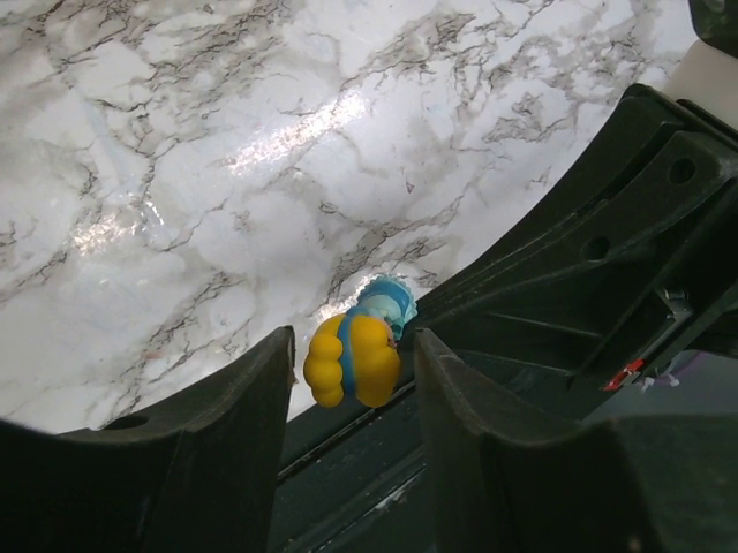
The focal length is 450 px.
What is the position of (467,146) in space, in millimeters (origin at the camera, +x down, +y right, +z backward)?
(-111, 78, -370)

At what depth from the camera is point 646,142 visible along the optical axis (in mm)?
145

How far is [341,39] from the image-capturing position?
1.074ft

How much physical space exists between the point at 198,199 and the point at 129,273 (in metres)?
0.064

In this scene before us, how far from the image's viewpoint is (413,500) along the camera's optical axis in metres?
0.367

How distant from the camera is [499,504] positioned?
56 millimetres

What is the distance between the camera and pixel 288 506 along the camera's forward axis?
1.096 ft

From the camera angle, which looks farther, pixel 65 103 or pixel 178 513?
pixel 65 103

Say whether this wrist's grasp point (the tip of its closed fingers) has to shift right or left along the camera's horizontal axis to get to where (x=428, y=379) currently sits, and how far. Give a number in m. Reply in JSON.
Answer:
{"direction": "right", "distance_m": 0.020}

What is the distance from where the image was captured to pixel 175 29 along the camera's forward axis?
11.34 inches

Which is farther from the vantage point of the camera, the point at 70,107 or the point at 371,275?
the point at 371,275

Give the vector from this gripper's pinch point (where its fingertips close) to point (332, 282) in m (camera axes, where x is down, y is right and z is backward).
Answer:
(-0.018, -0.023, -0.186)

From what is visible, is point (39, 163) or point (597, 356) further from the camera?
point (39, 163)

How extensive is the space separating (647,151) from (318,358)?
0.126 m

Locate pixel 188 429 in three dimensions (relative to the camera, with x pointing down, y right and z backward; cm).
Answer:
(2.3, -2.9, -7.0)

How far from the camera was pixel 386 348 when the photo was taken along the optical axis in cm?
13.7

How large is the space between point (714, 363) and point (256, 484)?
56.5cm

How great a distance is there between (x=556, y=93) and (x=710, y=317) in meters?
0.305

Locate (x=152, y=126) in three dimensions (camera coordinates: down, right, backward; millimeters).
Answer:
(-100, -140, -286)

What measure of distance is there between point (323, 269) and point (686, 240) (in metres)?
0.234

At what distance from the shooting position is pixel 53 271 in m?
0.272

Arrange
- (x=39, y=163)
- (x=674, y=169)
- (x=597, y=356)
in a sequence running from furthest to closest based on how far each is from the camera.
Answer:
(x=39, y=163), (x=597, y=356), (x=674, y=169)

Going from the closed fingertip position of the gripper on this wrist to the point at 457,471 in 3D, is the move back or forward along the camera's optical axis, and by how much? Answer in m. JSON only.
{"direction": "back", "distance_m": 0.074}

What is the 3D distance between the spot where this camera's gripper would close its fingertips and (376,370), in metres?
0.018

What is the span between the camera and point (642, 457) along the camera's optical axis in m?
0.032

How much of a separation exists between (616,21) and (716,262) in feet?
1.237

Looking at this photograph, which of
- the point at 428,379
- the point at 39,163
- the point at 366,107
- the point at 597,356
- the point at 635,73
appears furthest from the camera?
the point at 635,73
